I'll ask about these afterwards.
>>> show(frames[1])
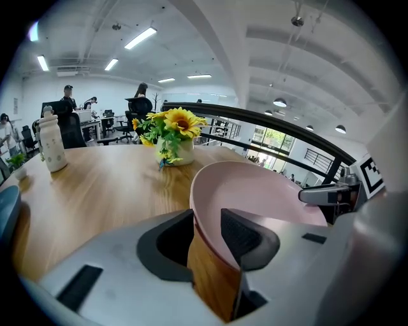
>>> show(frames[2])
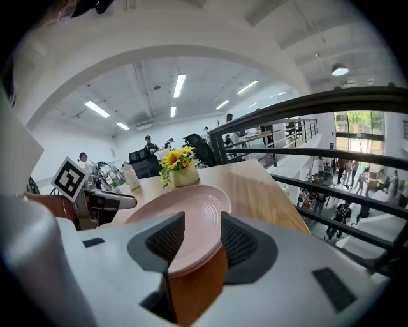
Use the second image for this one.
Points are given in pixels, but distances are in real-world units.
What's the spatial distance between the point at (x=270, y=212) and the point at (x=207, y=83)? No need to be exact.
About 485cm.

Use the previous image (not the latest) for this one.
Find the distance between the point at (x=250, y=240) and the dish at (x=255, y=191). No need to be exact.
About 15cm.

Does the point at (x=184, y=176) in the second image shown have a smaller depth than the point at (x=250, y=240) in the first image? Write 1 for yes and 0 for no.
0

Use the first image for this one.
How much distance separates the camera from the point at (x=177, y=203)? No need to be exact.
About 16cm.

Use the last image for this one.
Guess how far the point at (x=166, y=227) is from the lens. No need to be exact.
About 7cm.

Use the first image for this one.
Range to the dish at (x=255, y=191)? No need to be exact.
About 19cm.

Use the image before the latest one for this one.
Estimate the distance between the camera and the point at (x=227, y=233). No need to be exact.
About 8cm.

